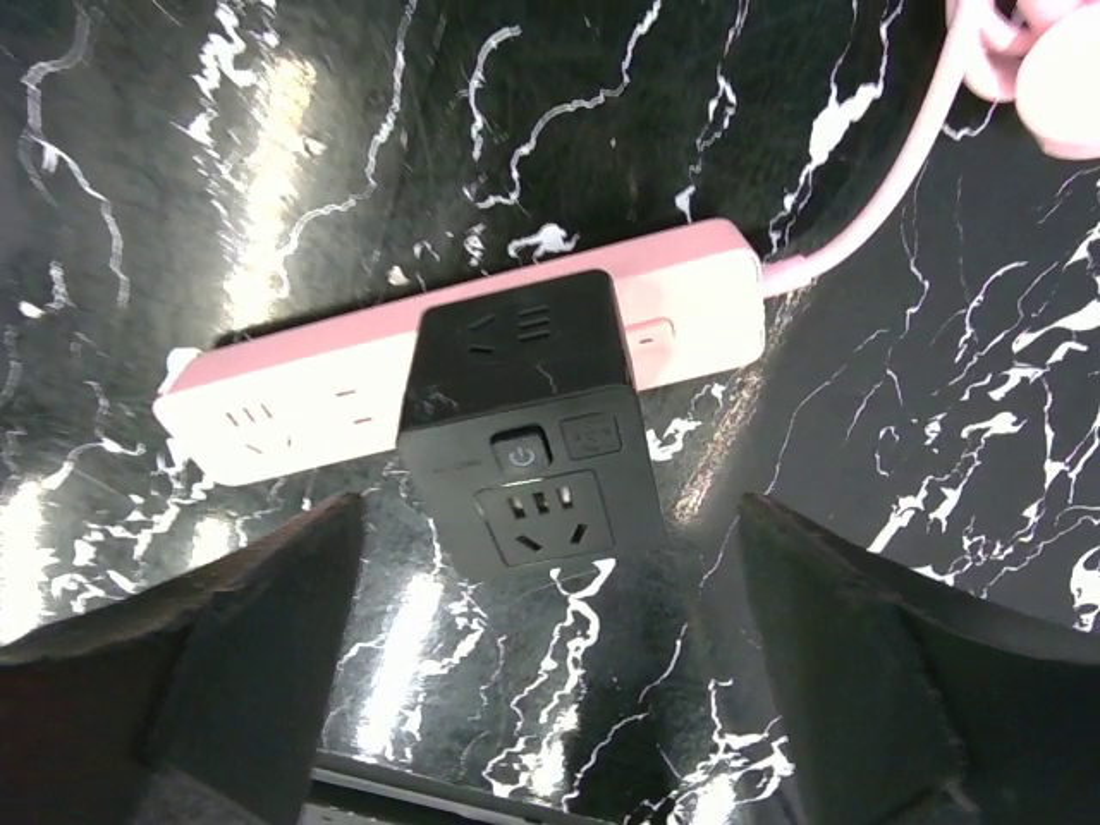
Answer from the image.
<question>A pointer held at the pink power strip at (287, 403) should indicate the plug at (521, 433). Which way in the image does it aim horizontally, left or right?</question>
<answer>Right.</answer>
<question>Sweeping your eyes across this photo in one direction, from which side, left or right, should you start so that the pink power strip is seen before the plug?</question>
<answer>Left.</answer>
